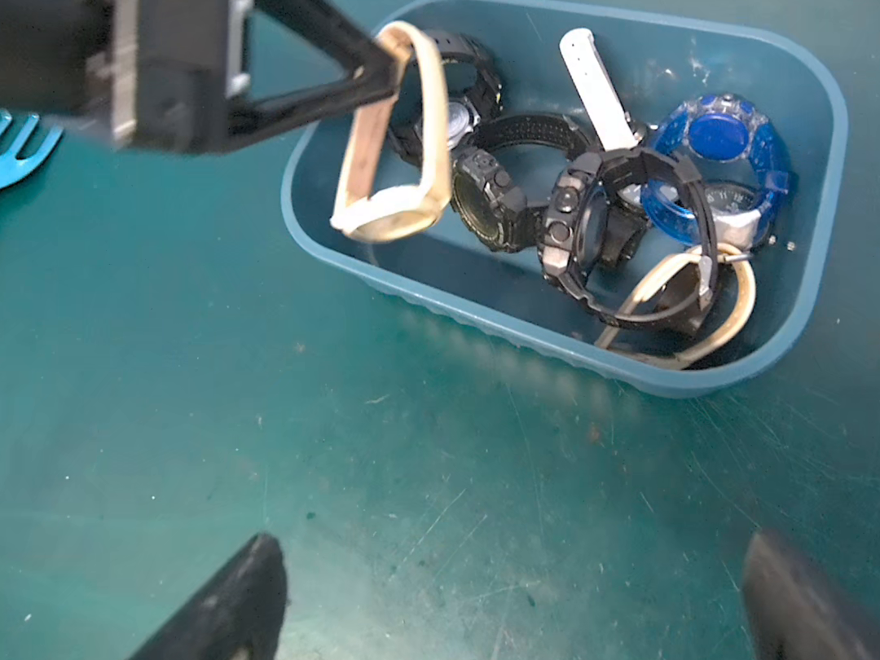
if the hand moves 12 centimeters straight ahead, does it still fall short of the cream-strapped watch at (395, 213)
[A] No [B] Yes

[B] Yes

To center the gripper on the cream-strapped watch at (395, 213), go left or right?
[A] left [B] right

[A] left

